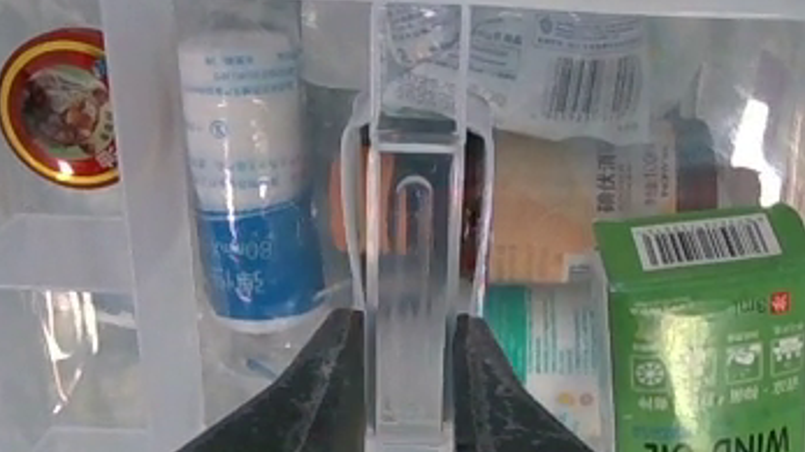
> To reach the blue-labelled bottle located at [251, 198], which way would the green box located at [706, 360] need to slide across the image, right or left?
left
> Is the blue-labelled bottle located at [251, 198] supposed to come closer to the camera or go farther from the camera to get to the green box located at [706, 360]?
closer
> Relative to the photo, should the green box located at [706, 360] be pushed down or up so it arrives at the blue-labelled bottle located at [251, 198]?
up
